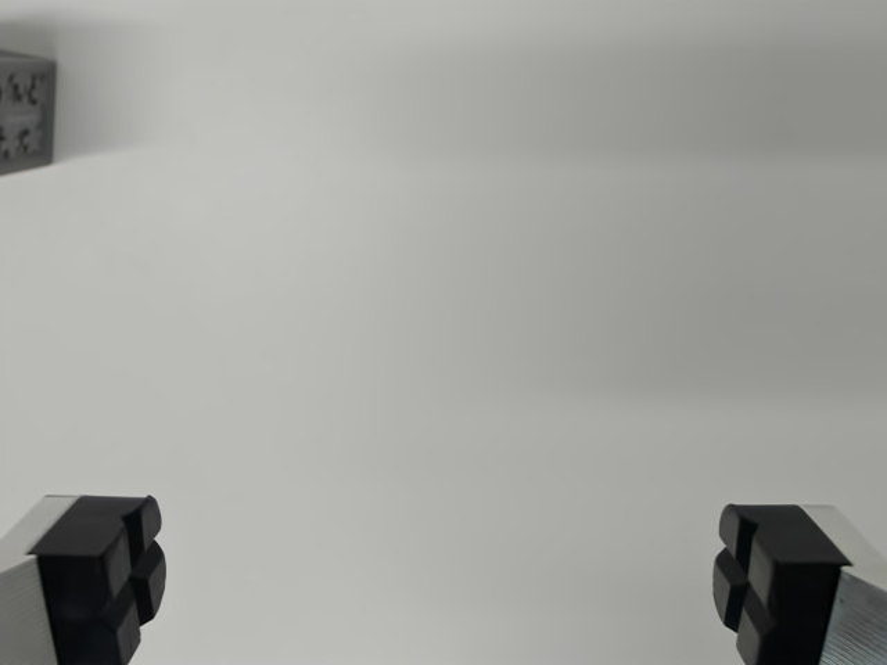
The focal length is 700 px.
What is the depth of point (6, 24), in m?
0.350
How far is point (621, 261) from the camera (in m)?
0.377
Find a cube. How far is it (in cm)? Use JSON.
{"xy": [25, 114], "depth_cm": 33.9}
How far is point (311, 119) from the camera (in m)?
0.360
